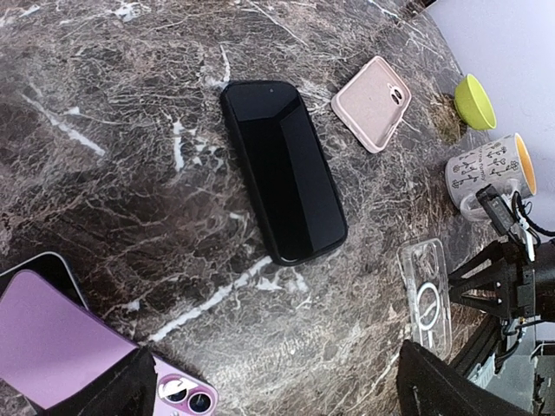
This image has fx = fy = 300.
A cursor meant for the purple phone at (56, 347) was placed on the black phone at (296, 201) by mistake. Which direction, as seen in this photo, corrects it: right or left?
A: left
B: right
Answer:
A
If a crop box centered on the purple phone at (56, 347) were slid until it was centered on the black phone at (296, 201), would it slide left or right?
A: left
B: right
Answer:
B
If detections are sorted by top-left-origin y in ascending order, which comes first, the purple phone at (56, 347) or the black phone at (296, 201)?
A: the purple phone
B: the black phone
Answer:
B
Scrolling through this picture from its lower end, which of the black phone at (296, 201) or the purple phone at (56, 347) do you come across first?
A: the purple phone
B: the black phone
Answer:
A
